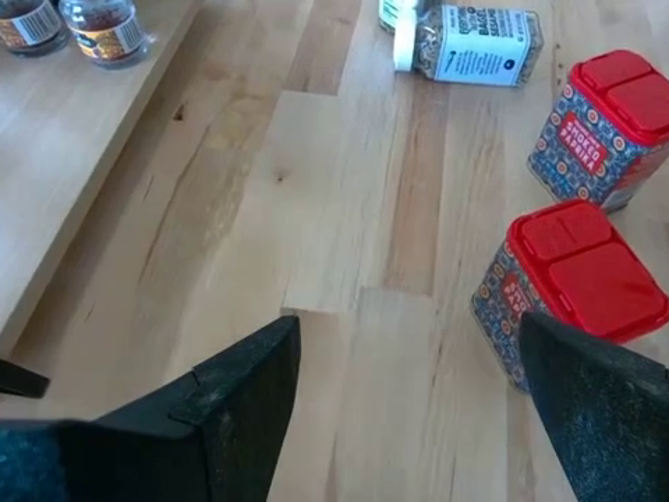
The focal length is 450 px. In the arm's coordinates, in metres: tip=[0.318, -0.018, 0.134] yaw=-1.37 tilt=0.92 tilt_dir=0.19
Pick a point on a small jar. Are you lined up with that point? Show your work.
Small jar: at (102, 20)
Where the gripper would land if lowered vertically: (378, 445)
Gap right in the image ≈ -0.170 m
Gap up in the image ≈ 0.226 m
Image right, in the arm's axes = (cos(yaw), sin(yaw)) = (cos(-1.37), sin(-1.37)) = (0.199, -0.980)
Image up, in the arm's axes = (-sin(yaw), cos(yaw)) = (0.980, 0.199)
Move = gap right × image right + gap up × image up = -0.170 × (0.199, -0.980) + 0.226 × (0.980, 0.199) = (0.188, 0.212) m
New position = tip + move = (0.318, -0.018) + (0.188, 0.212) = (0.506, 0.194) m
Length of the move = √(0.188² + 0.212²) = 0.283 m
Lined up (within 0.02 m)? 0.283 ≥ 0.02, so no
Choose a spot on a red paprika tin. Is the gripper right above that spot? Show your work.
Red paprika tin: at (622, 119)
Where the gripper would land if lowered vertically: (378, 445)
Gap right in the image ≈ 0.128 m
Gap up in the image ≈ 0.147 m
Image right, in the arm's axes = (cos(yaw), sin(yaw)) = (cos(-1.37), sin(-1.37)) = (0.199, -0.980)
Image up, in the arm's axes = (-sin(yaw), cos(yaw)) = (0.980, 0.199)
Move = gap right × image right + gap up × image up = 0.128 × (0.199, -0.980) + 0.147 × (0.980, 0.199) = (0.170, -0.096) m
New position = tip + move = (0.318, -0.018) + (0.170, -0.096) = (0.488, -0.114) m
Length of the move = √(0.170² + (-0.096)²) = 0.195 m
Lined up (within 0.02 m)? 0.195 ≥ 0.02, so no
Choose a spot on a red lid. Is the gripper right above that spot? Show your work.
Red lid: at (601, 292)
Where the gripper would land if lowered vertically: (378, 445)
Gap right in the image ≈ 0.089 m
Gap up in the image ≈ 0.044 m
Image right, in the arm's axes = (cos(yaw), sin(yaw)) = (cos(-1.37), sin(-1.37)) = (0.199, -0.980)
Image up, in the arm's axes = (-sin(yaw), cos(yaw)) = (0.980, 0.199)
Move = gap right × image right + gap up × image up = 0.089 × (0.199, -0.980) + 0.044 × (0.980, 0.199) = (0.061, -0.078) m
New position = tip + move = (0.318, -0.018) + (0.061, -0.078) = (0.379, -0.096) m
Length of the move = √(0.061² + (-0.078)²) = 0.099 m
Lined up (within 0.02 m)? 0.099 ≥ 0.02, so no
